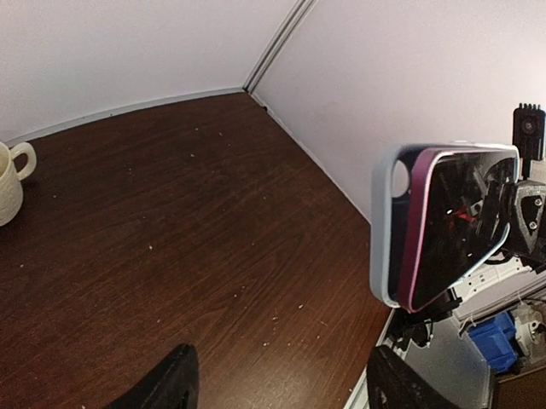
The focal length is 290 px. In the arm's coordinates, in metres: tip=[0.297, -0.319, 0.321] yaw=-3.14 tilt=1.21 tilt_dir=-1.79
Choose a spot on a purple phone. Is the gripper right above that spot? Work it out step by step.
Purple phone: at (446, 244)
Going straight down, the gripper lands at: (161, 392)
Error right in the picture ~ 0.056 m
Error up in the picture ~ 0.043 m
Picture right, in the arm's axes = (cos(yaw), sin(yaw)) = (cos(-3.14), sin(-3.14)) = (-1.000, -0.002)
Picture up, in the arm's axes = (-sin(yaw), cos(yaw)) = (0.002, -1.000)
Move = error right * picture right + error up * picture up = 0.056 * (-1.000, -0.002) + 0.043 * (0.002, -1.000) = (-0.056, -0.043) m
Target = tip + move = (0.297, -0.319) + (-0.056, -0.043) = (0.241, -0.362) m
Distance to move = sqrt((-0.056)**2 + (-0.043)**2) = 0.071 m
Lined up (within 0.02 m)? 0.071 >= 0.02, so no
